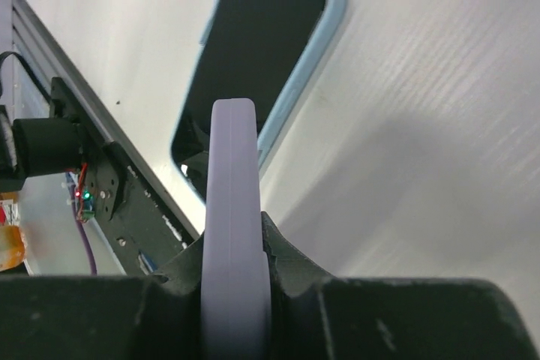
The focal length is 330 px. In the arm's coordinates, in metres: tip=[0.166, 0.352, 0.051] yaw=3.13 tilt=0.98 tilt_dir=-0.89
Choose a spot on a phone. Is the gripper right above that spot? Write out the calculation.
Phone: pixel (266, 37)
Spot straight below the gripper: (297, 200)
Gap right in the picture ≈ -0.014 m
Gap up in the picture ≈ 0.085 m
Picture right, in the arm's axes = (cos(yaw), sin(yaw)) = (cos(3.13), sin(3.13)) = (-1.000, 0.012)
Picture up, in the arm's axes = (-sin(yaw), cos(yaw)) = (-0.012, -1.000)
Move = gap right × picture right + gap up × picture up = -0.014 × (-1.000, 0.012) + 0.085 × (-0.012, -1.000) = (0.013, -0.085) m
Goal = tip + move = (0.166, 0.352) + (0.013, -0.085) = (0.179, 0.267) m
Length of the move = √(0.013² + (-0.085)²) = 0.086 m
Lined up (within 0.02 m)? 0.086 ≥ 0.02, so no
